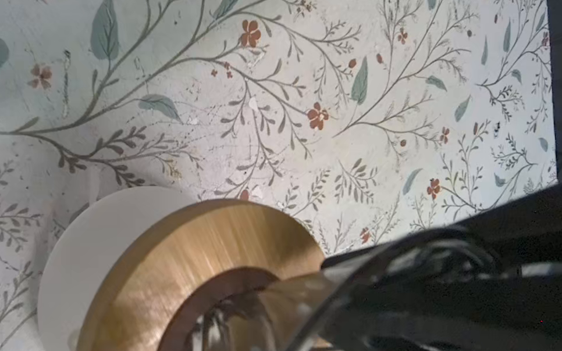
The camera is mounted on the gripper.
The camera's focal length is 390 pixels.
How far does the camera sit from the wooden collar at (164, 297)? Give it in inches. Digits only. 4
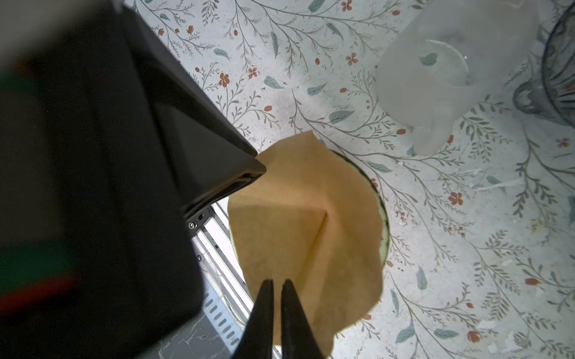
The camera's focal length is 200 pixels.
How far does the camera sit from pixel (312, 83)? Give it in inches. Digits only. 10
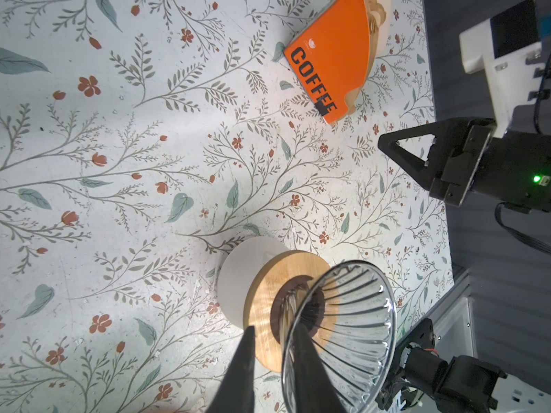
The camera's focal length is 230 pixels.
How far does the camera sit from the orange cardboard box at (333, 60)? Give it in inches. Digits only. 11
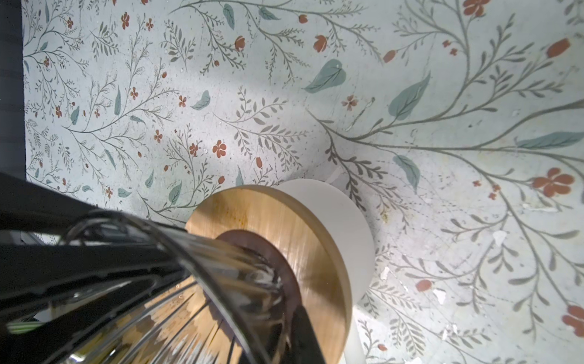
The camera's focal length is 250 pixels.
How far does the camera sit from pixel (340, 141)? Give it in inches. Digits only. 8
